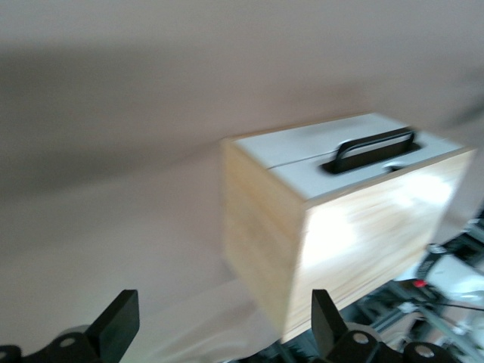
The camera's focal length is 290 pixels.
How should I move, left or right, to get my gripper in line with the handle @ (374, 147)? right
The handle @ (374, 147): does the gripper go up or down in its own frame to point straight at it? up
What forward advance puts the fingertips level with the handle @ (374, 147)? 26.0 centimeters
